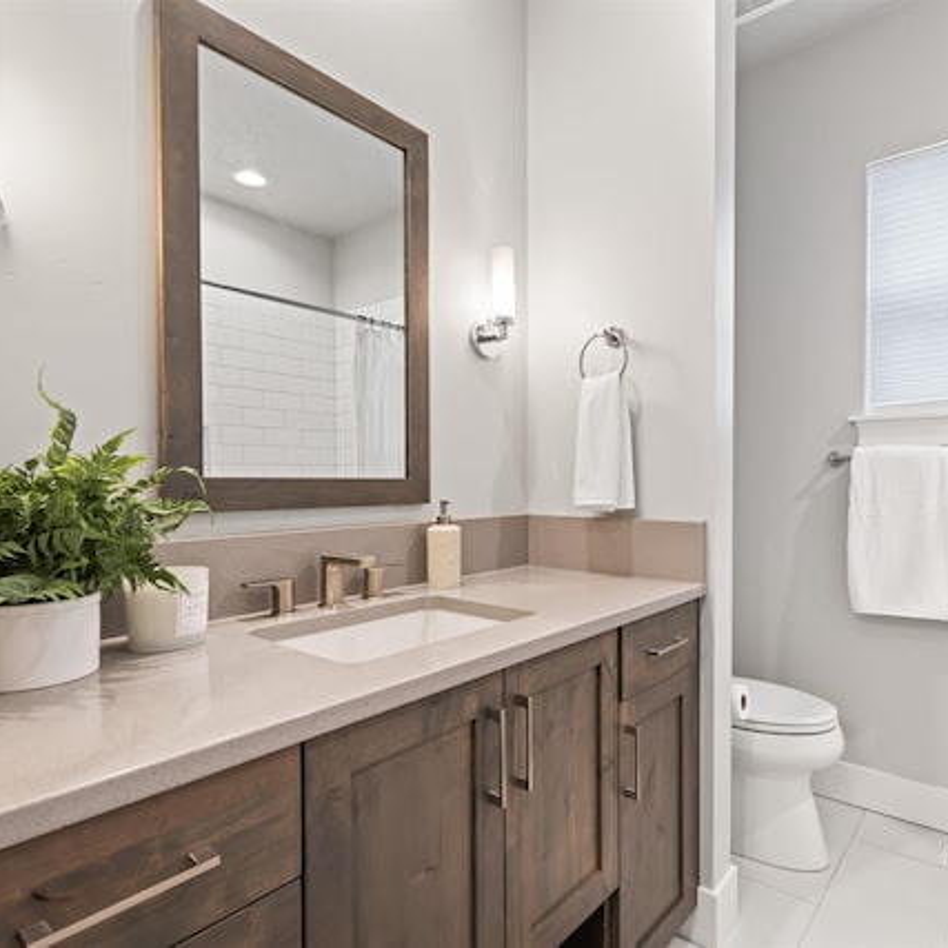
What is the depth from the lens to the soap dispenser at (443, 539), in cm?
161.1
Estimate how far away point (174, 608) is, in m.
0.998
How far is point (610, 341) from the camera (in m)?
1.802
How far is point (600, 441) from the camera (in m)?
1.729
